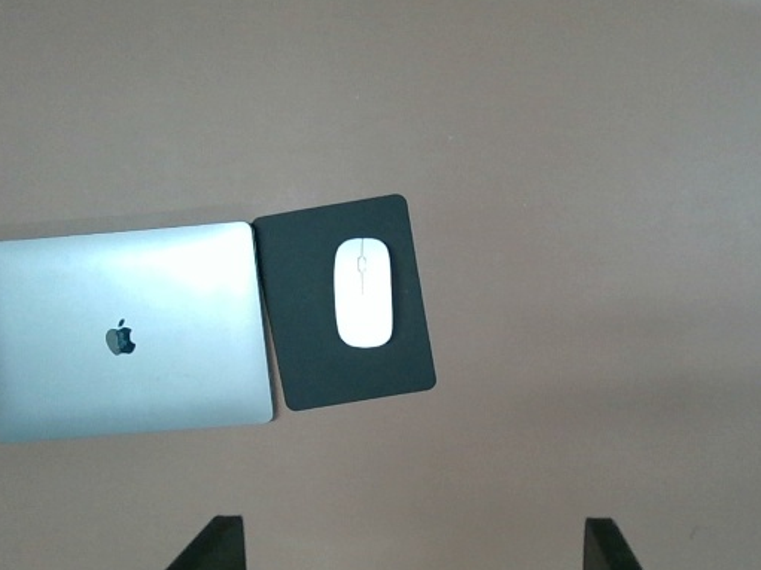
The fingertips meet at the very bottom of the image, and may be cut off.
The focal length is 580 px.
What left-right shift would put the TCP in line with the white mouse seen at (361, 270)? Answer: left 0.081 m
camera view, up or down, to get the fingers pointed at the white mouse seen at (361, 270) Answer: up
